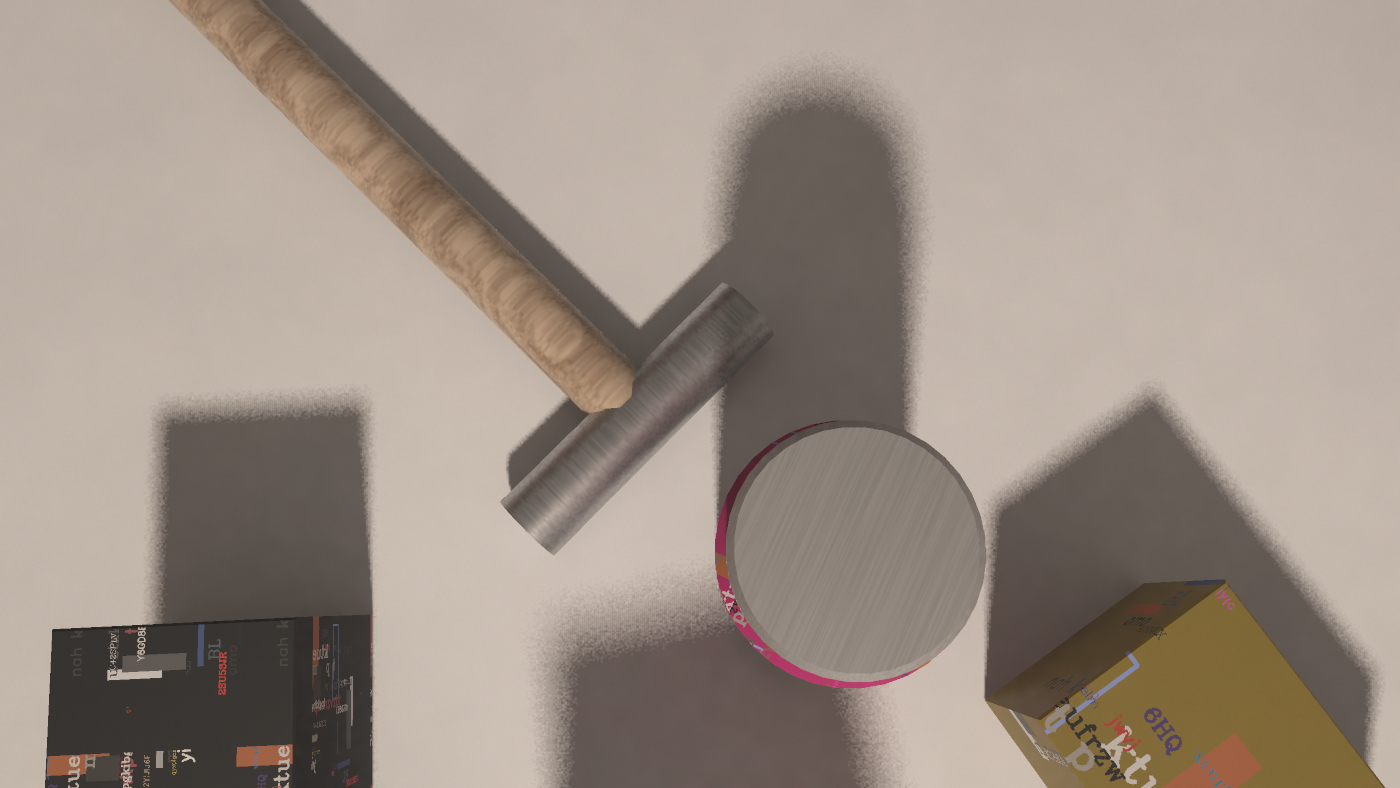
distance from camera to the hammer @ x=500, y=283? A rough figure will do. about 416 millimetres
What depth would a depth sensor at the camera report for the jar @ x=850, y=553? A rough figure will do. about 283 millimetres
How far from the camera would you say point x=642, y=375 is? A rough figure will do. about 410 millimetres
